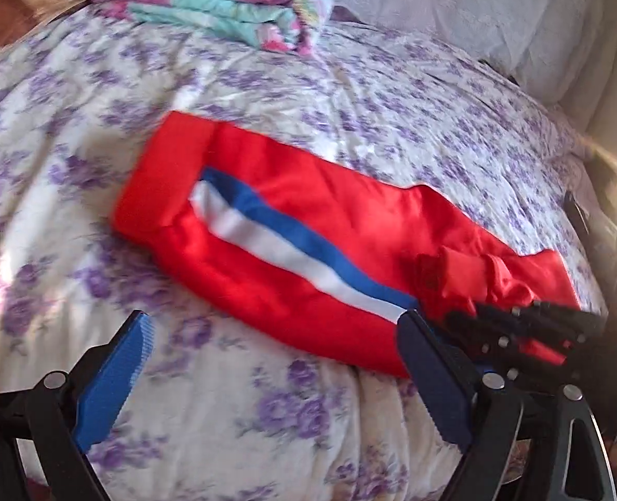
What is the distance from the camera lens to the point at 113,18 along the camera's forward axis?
37.4 centimetres

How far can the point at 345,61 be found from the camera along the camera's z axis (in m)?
0.562

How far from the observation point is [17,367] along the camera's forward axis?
96 millimetres

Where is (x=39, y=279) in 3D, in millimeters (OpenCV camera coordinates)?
(-139, 18, 123)

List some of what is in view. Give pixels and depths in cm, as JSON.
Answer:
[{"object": "folded turquoise floral blanket", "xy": [219, 2], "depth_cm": 39.7}]

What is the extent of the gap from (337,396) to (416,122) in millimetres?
464

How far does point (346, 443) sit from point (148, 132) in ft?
0.860

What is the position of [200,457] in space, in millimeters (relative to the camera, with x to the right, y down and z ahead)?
(-46, 97, 119)

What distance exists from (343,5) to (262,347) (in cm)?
92.1

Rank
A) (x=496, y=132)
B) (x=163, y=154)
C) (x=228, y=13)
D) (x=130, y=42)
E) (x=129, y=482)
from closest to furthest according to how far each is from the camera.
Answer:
(x=129, y=482) → (x=163, y=154) → (x=130, y=42) → (x=228, y=13) → (x=496, y=132)

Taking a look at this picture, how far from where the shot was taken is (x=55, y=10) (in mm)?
303

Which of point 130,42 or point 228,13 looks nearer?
point 130,42

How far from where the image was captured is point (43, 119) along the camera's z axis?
19.1 cm

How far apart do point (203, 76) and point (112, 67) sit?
115mm

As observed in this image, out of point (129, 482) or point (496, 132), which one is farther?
point (496, 132)

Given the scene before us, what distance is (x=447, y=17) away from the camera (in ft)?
2.145

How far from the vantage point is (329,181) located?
229mm

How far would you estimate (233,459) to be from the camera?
124 millimetres
